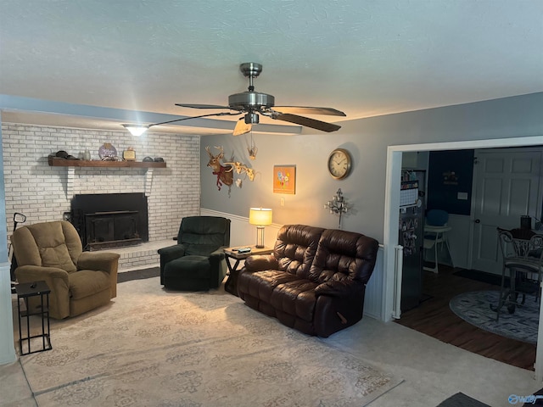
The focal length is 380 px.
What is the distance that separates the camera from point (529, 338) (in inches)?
153

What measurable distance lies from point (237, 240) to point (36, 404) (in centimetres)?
402

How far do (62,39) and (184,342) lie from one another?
286cm

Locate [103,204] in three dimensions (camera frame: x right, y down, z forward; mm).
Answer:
(-2752, 21, 6195)

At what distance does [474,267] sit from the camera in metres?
6.40

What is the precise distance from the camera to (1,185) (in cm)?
323

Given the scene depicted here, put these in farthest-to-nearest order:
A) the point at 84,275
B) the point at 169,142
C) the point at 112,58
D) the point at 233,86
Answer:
1. the point at 169,142
2. the point at 84,275
3. the point at 233,86
4. the point at 112,58

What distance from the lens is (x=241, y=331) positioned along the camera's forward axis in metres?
3.96

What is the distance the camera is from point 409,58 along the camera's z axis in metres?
2.01

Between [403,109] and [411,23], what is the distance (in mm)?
2432

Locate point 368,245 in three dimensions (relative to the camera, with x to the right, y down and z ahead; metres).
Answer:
(1.04, 0.45, 4.05)

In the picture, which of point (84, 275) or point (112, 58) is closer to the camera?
point (112, 58)

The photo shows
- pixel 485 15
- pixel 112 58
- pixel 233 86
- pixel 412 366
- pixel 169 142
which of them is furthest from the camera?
pixel 169 142

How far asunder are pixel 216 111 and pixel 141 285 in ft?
9.43

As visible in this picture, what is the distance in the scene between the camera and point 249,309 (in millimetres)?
4551

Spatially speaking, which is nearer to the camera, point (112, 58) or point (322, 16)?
point (322, 16)

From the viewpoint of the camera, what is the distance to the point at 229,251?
5.11 m

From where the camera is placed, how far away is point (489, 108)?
3.29 meters

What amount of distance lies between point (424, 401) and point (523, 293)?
2753 millimetres

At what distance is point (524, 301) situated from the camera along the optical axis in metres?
4.89

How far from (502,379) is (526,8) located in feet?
9.69

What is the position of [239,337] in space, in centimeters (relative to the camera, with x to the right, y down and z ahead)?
(-32, 135, 380)

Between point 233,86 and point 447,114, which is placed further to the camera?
point 447,114
